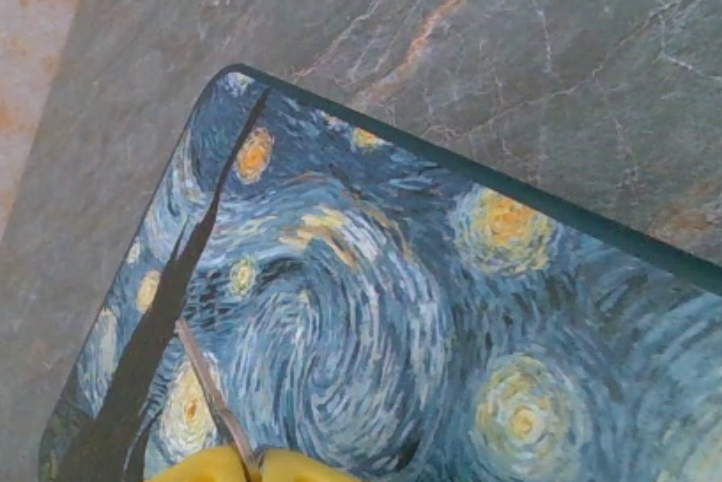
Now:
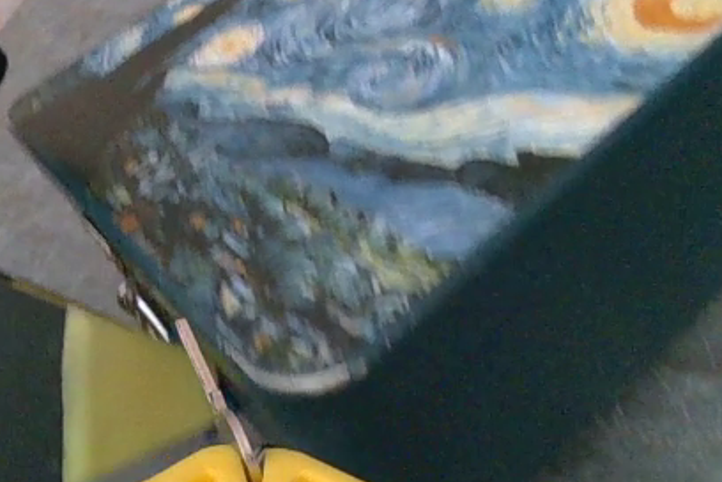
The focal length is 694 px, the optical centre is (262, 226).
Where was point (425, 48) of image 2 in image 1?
moved
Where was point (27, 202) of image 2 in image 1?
hidden
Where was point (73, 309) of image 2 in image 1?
moved
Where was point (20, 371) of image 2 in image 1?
out of view
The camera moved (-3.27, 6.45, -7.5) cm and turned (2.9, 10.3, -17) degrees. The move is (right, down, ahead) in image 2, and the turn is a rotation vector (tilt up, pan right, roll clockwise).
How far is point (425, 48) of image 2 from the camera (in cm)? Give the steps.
Match in image 1: it moved, so can't triangulate
Depth ~ 15.8 cm
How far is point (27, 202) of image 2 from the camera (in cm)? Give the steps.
Match in image 1: hidden, so can't triangulate
Depth ~ 41.7 cm
